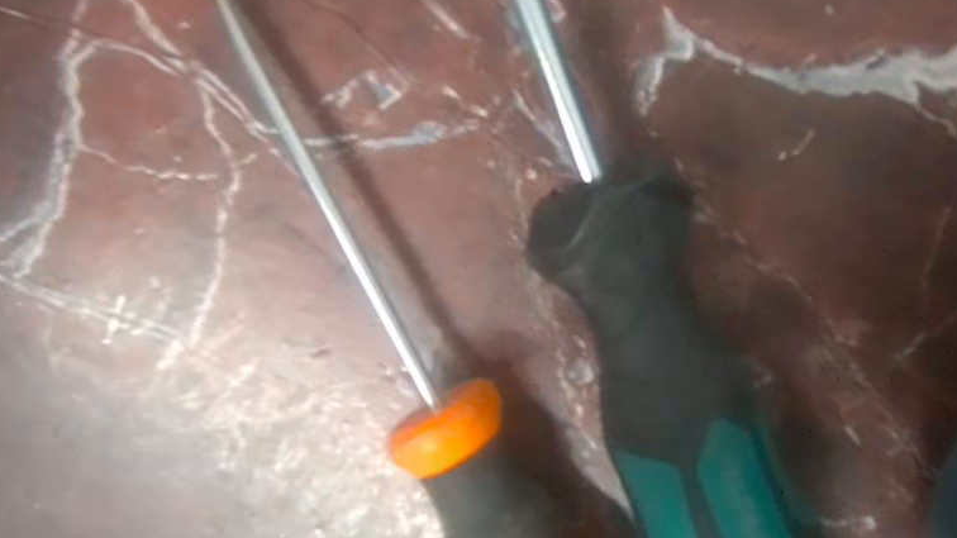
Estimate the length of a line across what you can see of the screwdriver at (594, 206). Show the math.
Real span ≈ 2.3 cm
Opposite edges: (529, 229), (676, 179)
Span in the image = √((676 - 529)² + (229 - 179)²) = 155 px
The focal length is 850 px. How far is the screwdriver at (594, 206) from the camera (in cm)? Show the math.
Depth = focal length · real span / span in the image = 850 · 2.3 / 155 = 12.6 cm
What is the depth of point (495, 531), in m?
0.13
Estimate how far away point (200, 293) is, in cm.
14.9
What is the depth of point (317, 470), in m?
0.15
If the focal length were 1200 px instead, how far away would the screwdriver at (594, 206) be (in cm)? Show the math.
Depth = focal length · real span / span in the image = 1200 · 2.3 / 155 = 17.8 cm
